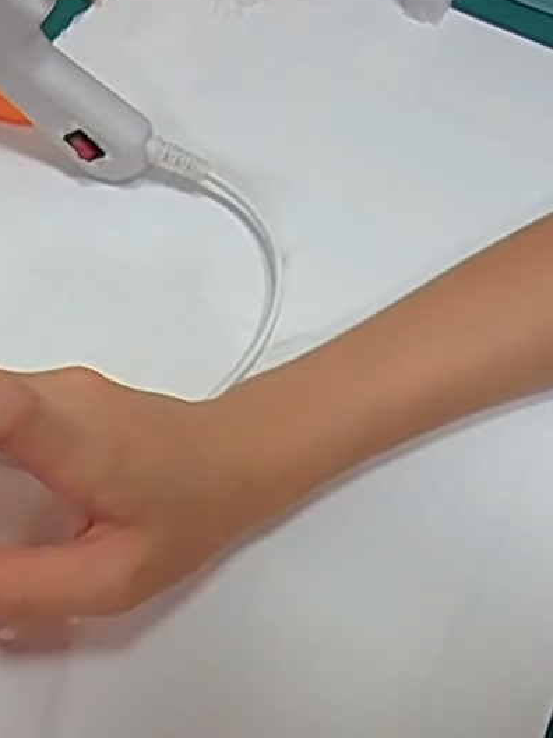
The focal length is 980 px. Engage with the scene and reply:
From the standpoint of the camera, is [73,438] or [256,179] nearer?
[73,438]

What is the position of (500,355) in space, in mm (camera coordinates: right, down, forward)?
(75, -6, 333)

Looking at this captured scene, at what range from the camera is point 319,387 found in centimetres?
32.9

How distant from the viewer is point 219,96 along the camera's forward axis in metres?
0.426

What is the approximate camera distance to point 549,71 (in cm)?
44.7

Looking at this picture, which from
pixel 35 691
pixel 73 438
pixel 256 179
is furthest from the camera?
pixel 256 179

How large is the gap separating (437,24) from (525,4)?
60mm

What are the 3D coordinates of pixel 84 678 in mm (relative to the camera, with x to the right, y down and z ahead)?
(-55, 87, 310)

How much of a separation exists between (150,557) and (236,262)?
14.1 cm

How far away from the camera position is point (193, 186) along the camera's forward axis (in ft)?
1.307

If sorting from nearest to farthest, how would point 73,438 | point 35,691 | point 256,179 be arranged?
1. point 73,438
2. point 35,691
3. point 256,179

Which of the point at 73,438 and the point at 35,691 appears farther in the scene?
the point at 35,691

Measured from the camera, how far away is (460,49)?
453 millimetres

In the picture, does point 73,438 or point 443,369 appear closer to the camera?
point 73,438

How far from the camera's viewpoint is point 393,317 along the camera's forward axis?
1.128ft

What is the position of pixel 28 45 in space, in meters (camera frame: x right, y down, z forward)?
(-0.091, -0.119, 0.348)

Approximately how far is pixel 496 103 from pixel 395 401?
18.2cm

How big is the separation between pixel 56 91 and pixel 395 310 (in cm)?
15.2

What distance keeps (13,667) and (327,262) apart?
0.583 ft

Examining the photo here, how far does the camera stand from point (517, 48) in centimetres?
45.3

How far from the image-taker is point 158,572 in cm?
28.1

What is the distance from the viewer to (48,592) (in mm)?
270

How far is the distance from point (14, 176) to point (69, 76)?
55mm
